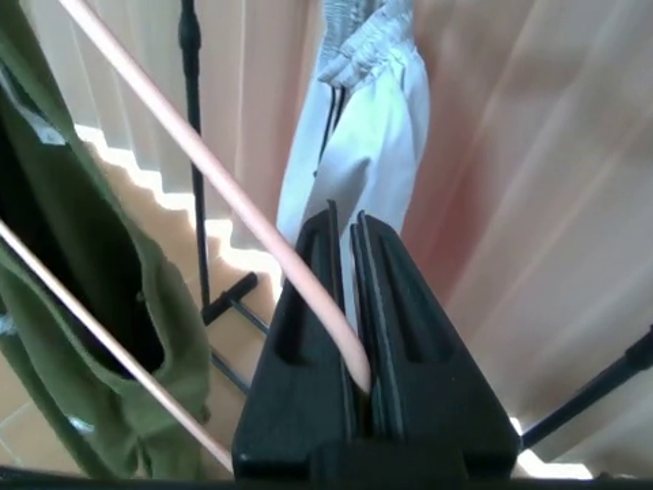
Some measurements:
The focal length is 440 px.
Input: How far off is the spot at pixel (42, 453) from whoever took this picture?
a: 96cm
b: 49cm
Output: a
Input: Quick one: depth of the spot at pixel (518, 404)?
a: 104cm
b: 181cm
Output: a
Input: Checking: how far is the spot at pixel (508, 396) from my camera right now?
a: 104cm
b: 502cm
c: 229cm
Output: a
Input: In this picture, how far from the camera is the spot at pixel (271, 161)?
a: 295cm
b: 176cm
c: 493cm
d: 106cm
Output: d
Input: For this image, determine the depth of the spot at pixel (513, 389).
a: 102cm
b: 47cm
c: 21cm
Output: a
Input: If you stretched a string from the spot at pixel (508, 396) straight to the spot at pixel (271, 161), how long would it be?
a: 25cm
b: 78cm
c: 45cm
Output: b
